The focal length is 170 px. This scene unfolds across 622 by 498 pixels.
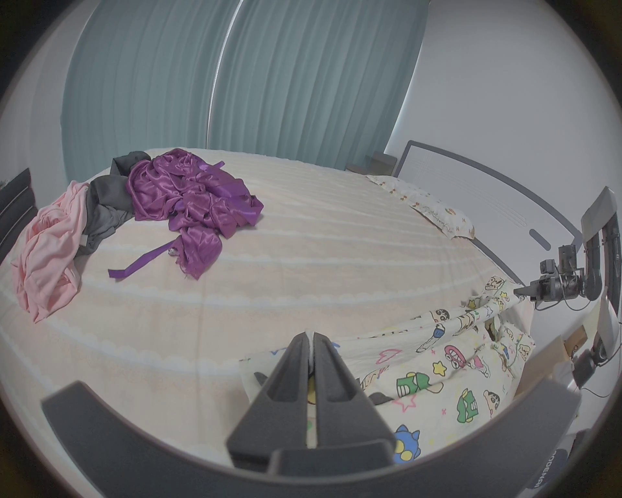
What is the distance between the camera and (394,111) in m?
1.245

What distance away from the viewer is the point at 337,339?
176 mm

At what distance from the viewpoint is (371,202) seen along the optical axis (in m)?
0.676

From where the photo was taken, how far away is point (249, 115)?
1.026 metres

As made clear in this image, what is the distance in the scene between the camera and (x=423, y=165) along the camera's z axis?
1.123 metres

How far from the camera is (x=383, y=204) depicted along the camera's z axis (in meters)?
0.705

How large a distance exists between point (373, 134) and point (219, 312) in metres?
1.897

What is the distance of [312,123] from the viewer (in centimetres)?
120.1

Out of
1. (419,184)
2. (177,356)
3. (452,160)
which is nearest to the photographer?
(177,356)

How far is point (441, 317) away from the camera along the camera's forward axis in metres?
0.215

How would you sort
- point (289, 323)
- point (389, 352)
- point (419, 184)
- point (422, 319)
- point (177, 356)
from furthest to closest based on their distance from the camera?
point (419, 184) → point (422, 319) → point (289, 323) → point (389, 352) → point (177, 356)

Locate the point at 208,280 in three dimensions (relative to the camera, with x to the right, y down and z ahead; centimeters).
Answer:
(-13.0, 4.0, 19.4)

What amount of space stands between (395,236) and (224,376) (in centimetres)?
49.0

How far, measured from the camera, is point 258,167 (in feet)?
2.316

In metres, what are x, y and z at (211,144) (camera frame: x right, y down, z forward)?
(-0.771, -0.818, 1.064)

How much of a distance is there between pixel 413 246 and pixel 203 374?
1.694 ft

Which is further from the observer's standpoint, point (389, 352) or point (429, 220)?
point (429, 220)

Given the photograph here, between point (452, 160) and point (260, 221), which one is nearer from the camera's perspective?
point (260, 221)

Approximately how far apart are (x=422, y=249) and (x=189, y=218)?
0.559 meters

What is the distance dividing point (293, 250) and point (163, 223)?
0.828ft

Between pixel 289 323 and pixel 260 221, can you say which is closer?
pixel 289 323

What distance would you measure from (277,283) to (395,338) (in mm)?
157

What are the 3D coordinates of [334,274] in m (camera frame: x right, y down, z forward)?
(0.039, 0.040, 0.263)
